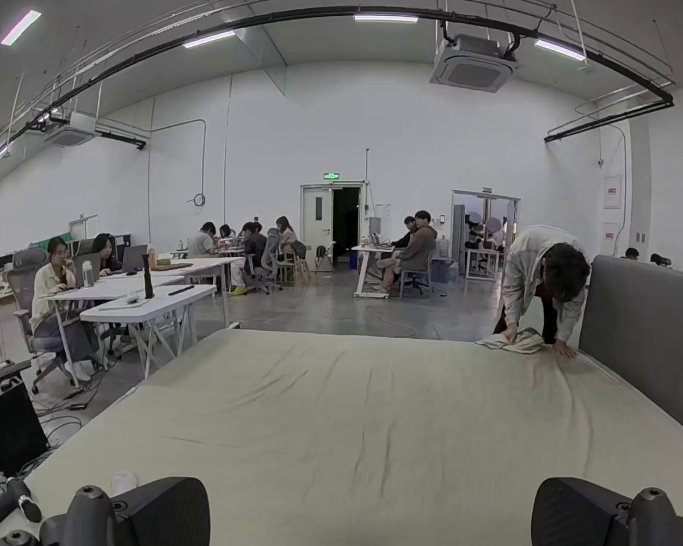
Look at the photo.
Relative to the camera, is the point at (123, 345) nearer than the point at (244, 481)? (Y/N) -> N.
Tell me which of the point at (393, 385) and the point at (464, 241) is more distant from the lens. Use a full sentence. -> Given the point at (393, 385) and the point at (464, 241), the farther one from the lens is the point at (464, 241).
Report the depth value at the point at (604, 322). Use a full sentence. -> The point at (604, 322) appears at a camera distance of 1.10 meters.
How far is the point at (387, 106) from me, looking through this camera? Use a full sentence. -> The range from the camera to the point at (387, 106) is 6.71 meters.
What is the depth value of the point at (607, 243)? Use a full sentence. -> Measured from the camera, the point at (607, 243) is 5.86 meters away.
